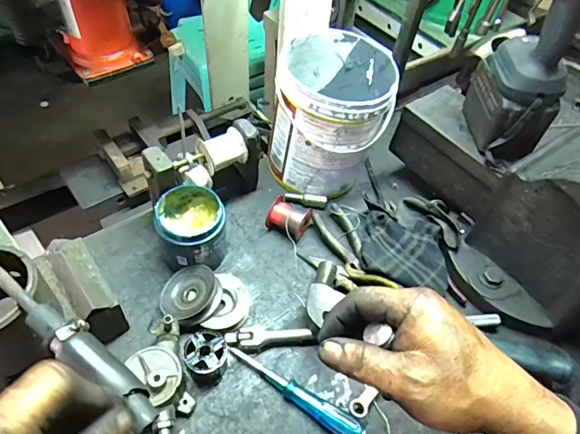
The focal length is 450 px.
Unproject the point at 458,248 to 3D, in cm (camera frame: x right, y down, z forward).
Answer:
(25.1, 4.7, 67.1)

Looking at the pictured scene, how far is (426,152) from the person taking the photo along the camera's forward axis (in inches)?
27.38

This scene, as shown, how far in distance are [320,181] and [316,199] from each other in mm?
31

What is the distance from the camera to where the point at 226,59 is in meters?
1.122

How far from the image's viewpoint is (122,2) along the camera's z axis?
716 millimetres

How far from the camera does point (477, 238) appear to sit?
67.1cm

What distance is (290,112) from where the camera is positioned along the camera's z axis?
644mm

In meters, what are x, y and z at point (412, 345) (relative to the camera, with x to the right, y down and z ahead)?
(0.078, 0.082, 0.287)

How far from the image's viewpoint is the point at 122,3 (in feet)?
2.349

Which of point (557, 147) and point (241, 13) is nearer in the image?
point (557, 147)

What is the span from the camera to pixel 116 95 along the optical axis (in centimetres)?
205.2

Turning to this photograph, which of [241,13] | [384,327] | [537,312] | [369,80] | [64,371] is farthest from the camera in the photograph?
[241,13]

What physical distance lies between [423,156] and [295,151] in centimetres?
20.1

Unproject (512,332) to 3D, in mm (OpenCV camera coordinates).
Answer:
(304, 157, 614)

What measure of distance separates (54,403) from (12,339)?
0.191 m

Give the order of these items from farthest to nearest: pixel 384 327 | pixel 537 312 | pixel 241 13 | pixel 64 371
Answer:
pixel 241 13
pixel 537 312
pixel 384 327
pixel 64 371

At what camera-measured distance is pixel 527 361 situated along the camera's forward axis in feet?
1.827

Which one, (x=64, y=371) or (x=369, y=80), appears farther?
(x=369, y=80)

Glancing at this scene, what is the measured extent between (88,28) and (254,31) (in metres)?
1.070

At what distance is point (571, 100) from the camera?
0.963 metres

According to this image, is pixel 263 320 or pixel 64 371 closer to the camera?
pixel 64 371

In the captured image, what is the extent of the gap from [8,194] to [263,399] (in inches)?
31.11

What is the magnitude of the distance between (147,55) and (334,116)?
373 millimetres
